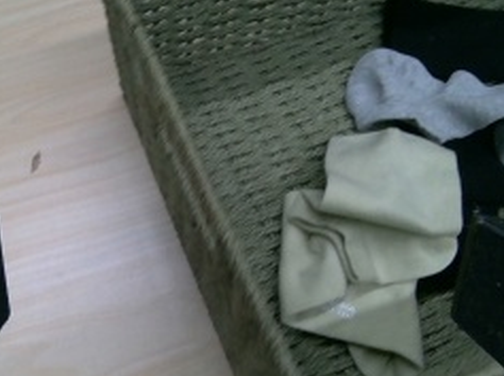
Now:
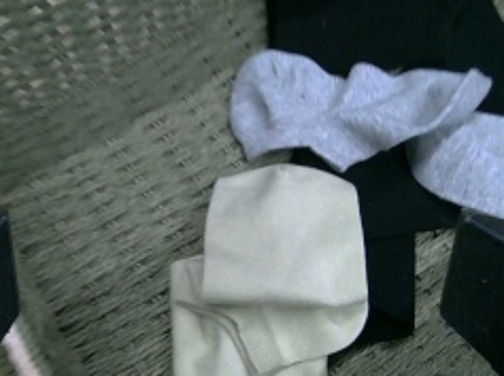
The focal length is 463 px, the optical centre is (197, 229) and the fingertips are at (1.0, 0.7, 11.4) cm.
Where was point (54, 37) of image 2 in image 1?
[225, 3]
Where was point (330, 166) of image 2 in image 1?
[431, 137]
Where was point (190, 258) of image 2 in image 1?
[304, 189]
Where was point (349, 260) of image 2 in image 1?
[448, 199]
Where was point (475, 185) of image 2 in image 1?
out of view
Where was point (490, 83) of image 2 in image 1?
out of view
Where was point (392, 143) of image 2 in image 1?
[489, 121]
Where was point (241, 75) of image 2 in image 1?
[361, 62]
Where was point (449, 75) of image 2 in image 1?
out of view
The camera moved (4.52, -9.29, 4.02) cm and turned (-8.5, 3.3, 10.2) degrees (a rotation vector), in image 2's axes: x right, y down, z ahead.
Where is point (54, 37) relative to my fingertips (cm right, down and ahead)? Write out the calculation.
In image 1: (225, 3)
Lens distortion: small
Without the rotation = (225, 3) rotated by (8.5, -3.3, -10.2) degrees = (149, -88)
Disparity in y = -88 − 37 = -125 px
Pixels from centre = -88 − 229 = -317 px
Depth = (focal length × move down − pixels from centre × move ahead) / disparity = (463 × (-9.29) − (-317) × 4.02) / (-125) = (-4301.27 − (-1274.34)) / (-125) = -3026.93 / (-125) = 24.2 cm
Right of the camera ≈ -7.6 cm
Down from the camera ≈ -10.2 cm
From the fingertips = (right, down, depth) − fingertips = (-7.6, -10.2, 24.2) − (1.0, 0.7, 11.4) = (-8.6, -10.9, 12.8) cm
Between the fingers? no
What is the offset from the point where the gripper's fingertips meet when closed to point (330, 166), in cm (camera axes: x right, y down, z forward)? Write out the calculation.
In image 1: (431, 137)
Lens distortion: small
Without the rotation = (431, 137) rotated by (8.5, -3.3, -10.2) degrees = (382, 27)
Disparity in y = 27 − 166 = -139 px
Pixels from centre = 27 − 229 = -202 px
Depth = (focal length × move down − pixels from centre × move ahead) / disparity = (463 × (-9.29) − (-202) × 4.02) / (-139) = (-4301.27 − (-812.04)) / (-139) = -3489.23 / (-139) = 25.1 cm
Right of the camera = (x − centre x) × depth / focal length = (330 − 197) × 25.1 / 463 = 7.2 cm
Down from the camera = (y − centre y) × depth / focal length = (166 − 229) × 25.1 / 463 = -3.4 cm
From the fingertips = (right, down, depth) − fingertips = (7.2, -3.4, 25.1) − (1.0, 0.7, 11.4) = (6.2, -4.1, 13.7) cm
Between the fingers? no
